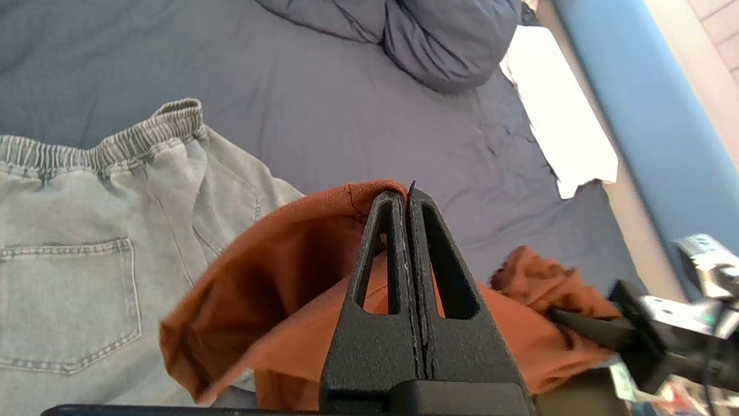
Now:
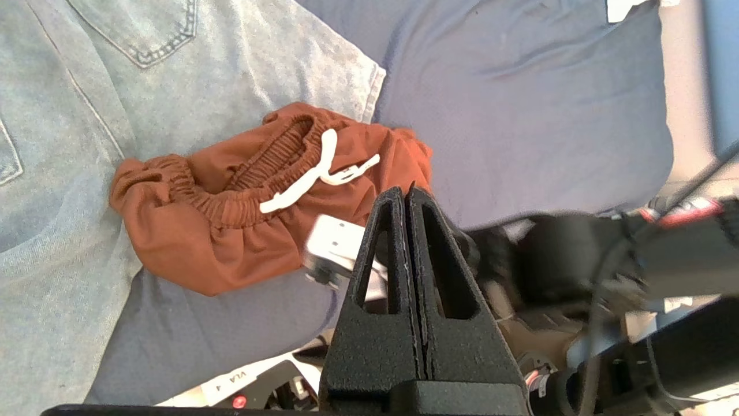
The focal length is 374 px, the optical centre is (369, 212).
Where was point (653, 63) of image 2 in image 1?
[609, 226]
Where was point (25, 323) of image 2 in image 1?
out of view
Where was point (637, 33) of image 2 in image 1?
[588, 205]
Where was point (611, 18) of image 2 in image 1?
[563, 196]
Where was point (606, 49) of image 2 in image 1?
[564, 219]
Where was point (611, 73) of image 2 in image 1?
[574, 237]
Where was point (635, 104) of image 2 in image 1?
[602, 261]
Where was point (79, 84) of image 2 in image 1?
[187, 273]
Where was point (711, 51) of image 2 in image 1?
[653, 215]
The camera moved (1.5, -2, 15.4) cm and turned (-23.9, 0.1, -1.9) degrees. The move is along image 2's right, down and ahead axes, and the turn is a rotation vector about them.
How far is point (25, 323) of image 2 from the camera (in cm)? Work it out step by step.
In image 1: out of view, so can't triangulate
Depth ≈ 31.5 cm
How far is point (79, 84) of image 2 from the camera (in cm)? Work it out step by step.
In image 1: (187, 273)
Lens distortion: small
With the camera's turn undone = (187, 273) rotated by (23.9, -0.1, 1.9) degrees = (183, 108)
Disparity in x = 183 - 79 = 104 px
Pixels from centre = 183 - 369 = -186 px
Depth = (focal length · move right - pixels from centre · move ahead) / disparity = (374 · 1.5 - (-186) · 15.4) / 104 = (561 - (-2864.4)) / 104 = 3425.4 / 104 = 32.9 cm
